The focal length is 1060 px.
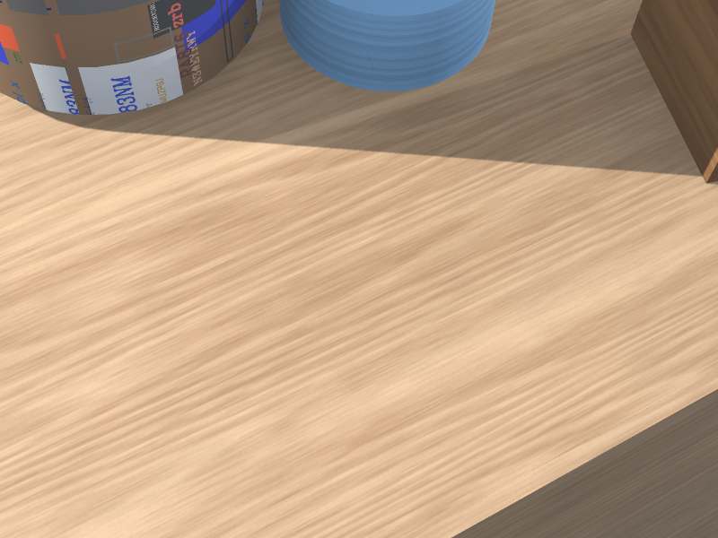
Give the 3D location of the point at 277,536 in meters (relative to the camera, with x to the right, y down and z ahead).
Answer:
(-0.017, 0.057, 0.223)

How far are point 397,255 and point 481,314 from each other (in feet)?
0.084

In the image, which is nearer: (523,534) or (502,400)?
(502,400)

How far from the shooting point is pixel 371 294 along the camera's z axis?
25.4 centimetres

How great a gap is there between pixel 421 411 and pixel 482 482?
21 mm

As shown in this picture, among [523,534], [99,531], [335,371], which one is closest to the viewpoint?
[99,531]

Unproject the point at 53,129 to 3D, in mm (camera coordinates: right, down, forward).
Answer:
(-80, -36, 276)

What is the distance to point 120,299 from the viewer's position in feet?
0.823

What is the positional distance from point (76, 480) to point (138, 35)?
10.4 centimetres

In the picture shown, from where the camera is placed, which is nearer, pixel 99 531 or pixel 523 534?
pixel 99 531

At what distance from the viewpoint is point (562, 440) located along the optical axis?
0.236 m

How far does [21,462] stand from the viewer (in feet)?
0.754

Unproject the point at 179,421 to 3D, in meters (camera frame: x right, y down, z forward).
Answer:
(-0.040, 0.034, 0.236)

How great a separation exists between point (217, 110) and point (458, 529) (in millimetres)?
127

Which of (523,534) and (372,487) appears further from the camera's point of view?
(523,534)

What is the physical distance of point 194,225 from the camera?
262 millimetres

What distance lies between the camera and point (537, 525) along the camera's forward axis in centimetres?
26.6

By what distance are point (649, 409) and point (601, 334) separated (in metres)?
0.021

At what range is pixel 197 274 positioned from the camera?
0.255 metres

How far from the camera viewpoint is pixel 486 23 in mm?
286

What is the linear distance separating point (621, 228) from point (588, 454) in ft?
0.203

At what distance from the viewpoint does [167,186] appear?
268mm

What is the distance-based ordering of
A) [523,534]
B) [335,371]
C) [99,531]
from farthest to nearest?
[523,534] > [335,371] > [99,531]
